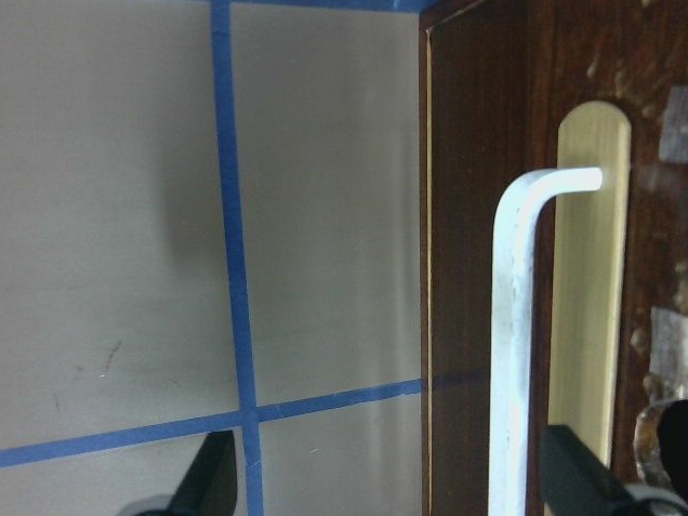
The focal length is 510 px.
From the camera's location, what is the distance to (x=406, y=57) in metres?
0.289

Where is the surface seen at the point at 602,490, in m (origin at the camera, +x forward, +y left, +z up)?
(0.106, -0.055, -0.049)

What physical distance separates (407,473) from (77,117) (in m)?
0.293

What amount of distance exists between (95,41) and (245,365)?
18.7 cm

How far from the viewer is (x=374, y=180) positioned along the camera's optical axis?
29.8 cm

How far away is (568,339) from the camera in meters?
0.177

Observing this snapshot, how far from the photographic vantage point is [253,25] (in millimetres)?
264

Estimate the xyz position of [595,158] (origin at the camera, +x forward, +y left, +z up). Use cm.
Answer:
(15.8, -7.9, 3.1)

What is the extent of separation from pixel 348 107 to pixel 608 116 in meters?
0.160

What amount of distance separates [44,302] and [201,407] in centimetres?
10.2

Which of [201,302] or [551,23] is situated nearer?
[551,23]

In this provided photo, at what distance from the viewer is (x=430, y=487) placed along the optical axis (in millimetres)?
337

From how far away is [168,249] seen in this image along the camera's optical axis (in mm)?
275

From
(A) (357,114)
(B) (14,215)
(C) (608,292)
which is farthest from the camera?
(A) (357,114)

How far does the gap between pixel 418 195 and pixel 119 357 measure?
0.194m

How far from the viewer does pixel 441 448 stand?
0.315 m

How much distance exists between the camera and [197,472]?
11.8cm

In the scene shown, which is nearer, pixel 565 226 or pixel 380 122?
pixel 565 226

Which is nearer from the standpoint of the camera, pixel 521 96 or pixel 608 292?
pixel 608 292

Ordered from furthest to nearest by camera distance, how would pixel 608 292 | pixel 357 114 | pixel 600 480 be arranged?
pixel 357 114 > pixel 608 292 > pixel 600 480

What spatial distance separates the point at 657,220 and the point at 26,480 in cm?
32.2

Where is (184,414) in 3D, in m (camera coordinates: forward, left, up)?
(0.294, 0.092, -0.091)

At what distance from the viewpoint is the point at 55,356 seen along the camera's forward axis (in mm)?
269
